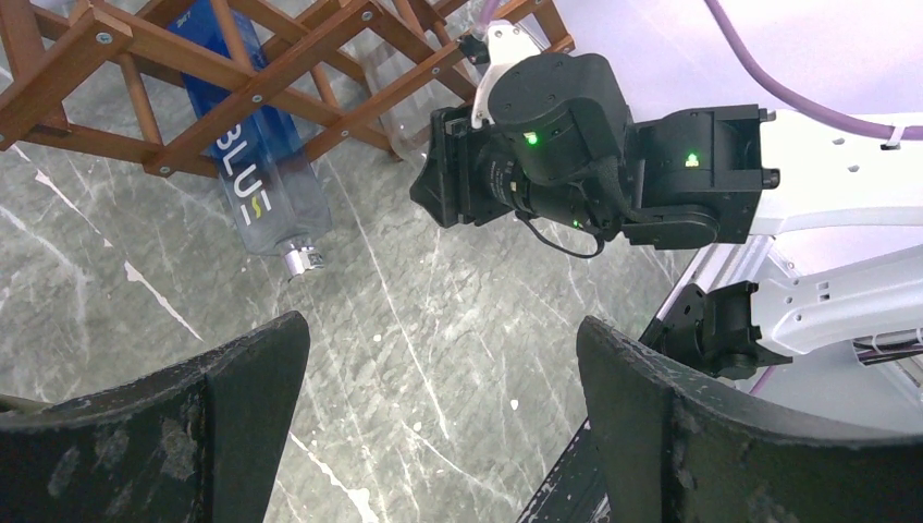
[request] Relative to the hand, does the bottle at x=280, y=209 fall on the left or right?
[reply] Left
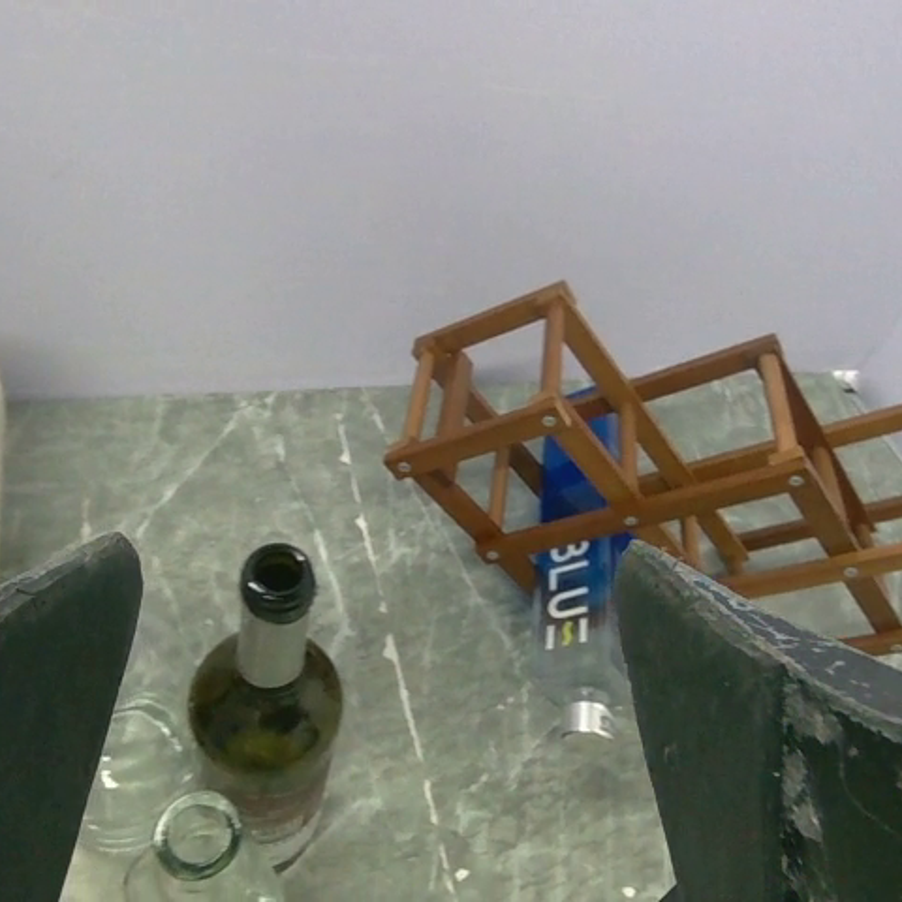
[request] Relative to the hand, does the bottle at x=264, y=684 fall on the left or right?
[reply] Left
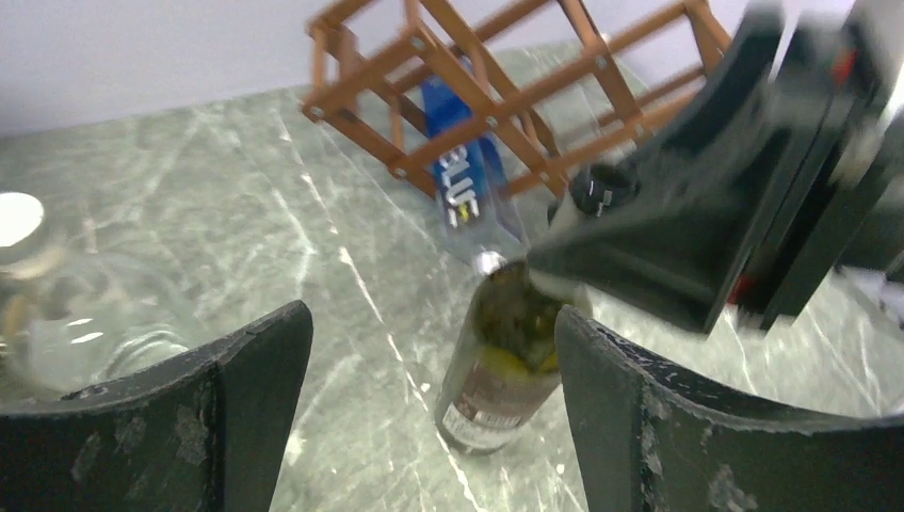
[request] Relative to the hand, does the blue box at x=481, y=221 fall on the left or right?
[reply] Right
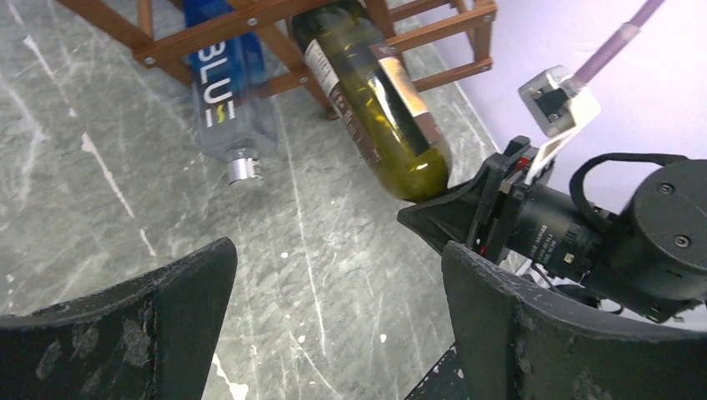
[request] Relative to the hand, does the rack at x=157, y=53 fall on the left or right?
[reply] Left
